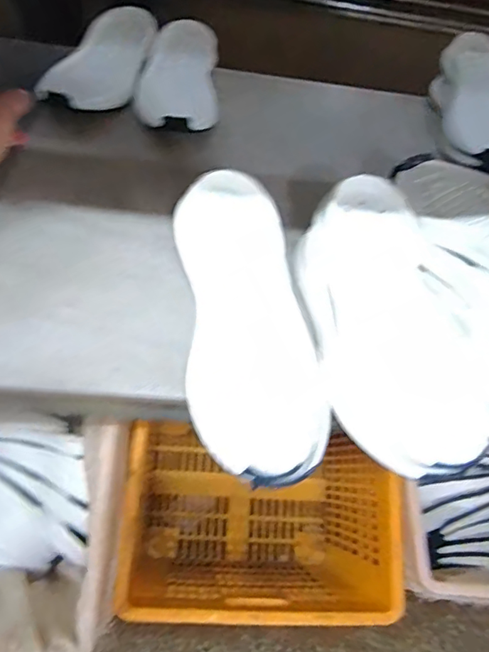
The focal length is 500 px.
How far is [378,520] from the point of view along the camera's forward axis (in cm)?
90.2

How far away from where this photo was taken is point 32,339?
44.5 centimetres

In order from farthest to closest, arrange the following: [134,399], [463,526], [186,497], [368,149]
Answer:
1. [186,497]
2. [463,526]
3. [368,149]
4. [134,399]

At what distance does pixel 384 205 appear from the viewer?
0.50 meters

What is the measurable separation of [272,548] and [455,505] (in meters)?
0.43

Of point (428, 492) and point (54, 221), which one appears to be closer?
point (54, 221)

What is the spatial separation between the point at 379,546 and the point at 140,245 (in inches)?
27.70

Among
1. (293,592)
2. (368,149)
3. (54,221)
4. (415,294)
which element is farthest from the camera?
(293,592)

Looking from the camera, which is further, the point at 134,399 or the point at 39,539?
the point at 39,539

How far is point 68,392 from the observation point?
0.42 metres

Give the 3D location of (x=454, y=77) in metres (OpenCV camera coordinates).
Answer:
(0.318, -0.375, 0.753)

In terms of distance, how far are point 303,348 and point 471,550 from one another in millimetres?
806

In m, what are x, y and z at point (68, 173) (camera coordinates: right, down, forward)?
(-0.213, -0.185, 0.606)

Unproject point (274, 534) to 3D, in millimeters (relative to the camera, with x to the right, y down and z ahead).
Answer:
(71, 500, 1180)

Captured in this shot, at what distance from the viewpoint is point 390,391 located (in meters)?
0.45

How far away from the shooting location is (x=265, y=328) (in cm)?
45.4

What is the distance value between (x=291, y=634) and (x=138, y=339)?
100.9 cm

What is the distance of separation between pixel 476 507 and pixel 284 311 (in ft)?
2.63

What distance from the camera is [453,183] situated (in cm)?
55.4

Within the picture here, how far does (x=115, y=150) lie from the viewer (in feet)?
2.11

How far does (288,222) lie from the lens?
58.7 centimetres

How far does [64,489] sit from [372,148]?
0.85 m

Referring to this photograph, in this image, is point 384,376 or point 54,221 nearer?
point 384,376
